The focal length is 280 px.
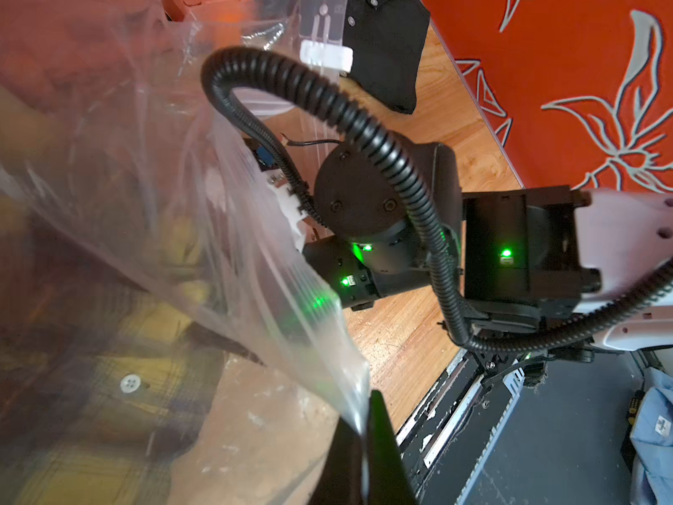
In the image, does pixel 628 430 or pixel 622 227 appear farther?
pixel 628 430

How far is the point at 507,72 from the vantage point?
0.542 m

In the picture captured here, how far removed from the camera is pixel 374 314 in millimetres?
364

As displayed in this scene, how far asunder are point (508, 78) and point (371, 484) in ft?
2.327

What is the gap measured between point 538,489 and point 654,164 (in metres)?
0.538

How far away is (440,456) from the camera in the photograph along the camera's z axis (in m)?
0.360

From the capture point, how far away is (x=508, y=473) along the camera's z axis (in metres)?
0.394

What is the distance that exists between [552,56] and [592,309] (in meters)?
0.582

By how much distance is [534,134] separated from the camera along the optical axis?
555 mm

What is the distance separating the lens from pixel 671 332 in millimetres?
129

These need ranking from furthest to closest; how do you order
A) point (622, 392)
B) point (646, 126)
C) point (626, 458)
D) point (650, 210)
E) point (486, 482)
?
point (622, 392) > point (626, 458) > point (646, 126) > point (486, 482) > point (650, 210)

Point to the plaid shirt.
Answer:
(99, 393)

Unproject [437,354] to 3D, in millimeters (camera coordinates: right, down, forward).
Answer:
(143, 134, 390)

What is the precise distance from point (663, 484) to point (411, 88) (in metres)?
0.770

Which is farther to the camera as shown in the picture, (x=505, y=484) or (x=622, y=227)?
(x=505, y=484)

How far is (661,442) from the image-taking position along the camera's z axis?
1.541ft

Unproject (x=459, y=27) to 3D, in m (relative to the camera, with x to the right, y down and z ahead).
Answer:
(0.264, -0.449, 0.570)

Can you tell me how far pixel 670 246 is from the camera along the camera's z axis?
0.102 m
